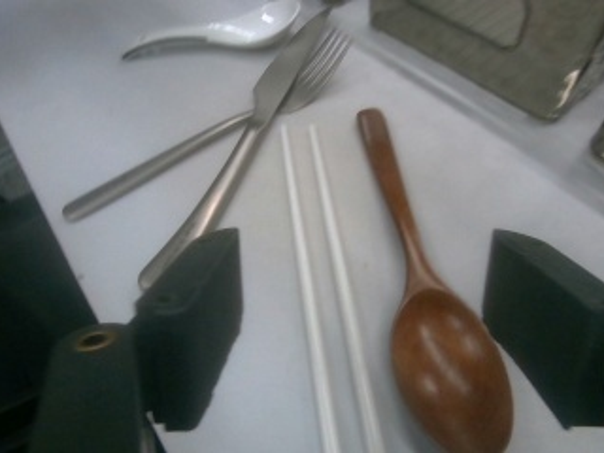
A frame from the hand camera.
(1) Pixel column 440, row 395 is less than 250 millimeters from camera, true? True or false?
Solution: True.
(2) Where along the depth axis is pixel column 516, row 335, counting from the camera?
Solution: About 85 millimeters.
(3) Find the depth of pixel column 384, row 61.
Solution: About 271 millimeters.
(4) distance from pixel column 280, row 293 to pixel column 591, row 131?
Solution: About 193 millimeters.
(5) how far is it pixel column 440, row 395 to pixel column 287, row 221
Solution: About 110 millimeters.
